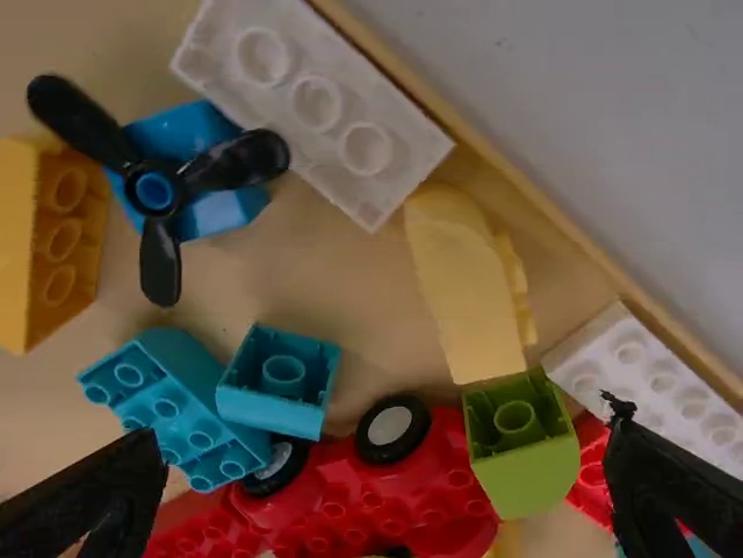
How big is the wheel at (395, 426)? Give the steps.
Real span ≈ 2.8 cm
Opposite edges: (362, 459), (421, 401)
Apparent span = √((421 - 362)² + (459 - 401)²) = 83 px
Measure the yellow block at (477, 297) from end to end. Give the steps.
Real span ≈ 5.3 cm
Opposite edges: (446, 185), (499, 376)
Apparent span = √((499 - 446)² + (376 - 185)²) = 198 px
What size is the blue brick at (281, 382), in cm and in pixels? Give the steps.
Real span ≈ 3.2 cm
Opposite edges: (227, 369), (329, 394)
Apparent span = √((329 - 227)² + (394 - 369)²) = 105 px
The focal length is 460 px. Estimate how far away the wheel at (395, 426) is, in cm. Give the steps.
Distance = focal length · real span / apparent span = 460 · 2.8 / 83 = 15.5 cm
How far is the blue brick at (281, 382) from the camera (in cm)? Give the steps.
Distance = focal length · real span / apparent span = 460 · 3.2 / 105 = 14.0 cm
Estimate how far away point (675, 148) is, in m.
0.124
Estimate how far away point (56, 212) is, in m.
0.117
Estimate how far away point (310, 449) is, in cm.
16.7
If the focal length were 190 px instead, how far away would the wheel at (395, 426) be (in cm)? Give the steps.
Distance = focal length · real span / apparent span = 190 · 2.8 / 83 = 6.4 cm
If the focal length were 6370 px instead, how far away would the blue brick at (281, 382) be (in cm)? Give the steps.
Distance = focal length · real span / apparent span = 6370 · 3.2 / 105 = 194.1 cm
